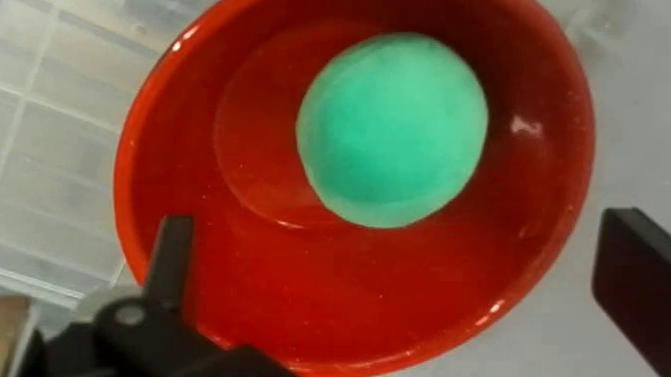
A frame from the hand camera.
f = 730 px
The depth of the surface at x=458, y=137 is 257 millimetres.
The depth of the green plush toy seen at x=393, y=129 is 249 millimetres.
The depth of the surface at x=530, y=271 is 285 millimetres.
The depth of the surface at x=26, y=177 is 281 millimetres.
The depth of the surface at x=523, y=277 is 286 millimetres.
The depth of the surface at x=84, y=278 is 308 millimetres.
